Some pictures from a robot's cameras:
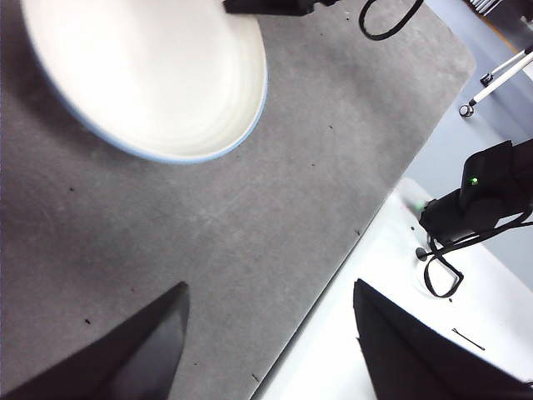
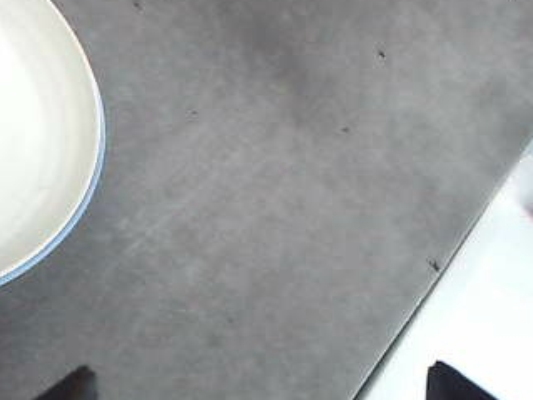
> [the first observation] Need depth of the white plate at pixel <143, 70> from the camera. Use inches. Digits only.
12.7
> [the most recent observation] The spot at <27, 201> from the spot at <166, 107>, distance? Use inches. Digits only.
5.3
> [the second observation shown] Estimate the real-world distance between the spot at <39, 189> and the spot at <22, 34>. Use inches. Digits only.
3.1
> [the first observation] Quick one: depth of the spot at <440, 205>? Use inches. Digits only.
20.4
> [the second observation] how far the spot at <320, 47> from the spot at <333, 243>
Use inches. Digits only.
5.7
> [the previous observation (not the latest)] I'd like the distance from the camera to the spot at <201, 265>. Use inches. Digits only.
14.9
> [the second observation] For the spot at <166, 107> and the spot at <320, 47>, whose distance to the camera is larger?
spot at <320, 47>
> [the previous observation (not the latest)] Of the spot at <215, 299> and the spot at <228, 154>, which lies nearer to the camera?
spot at <215, 299>
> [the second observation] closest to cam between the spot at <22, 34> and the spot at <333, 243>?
spot at <22, 34>
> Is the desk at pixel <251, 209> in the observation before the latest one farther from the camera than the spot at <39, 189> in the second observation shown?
yes
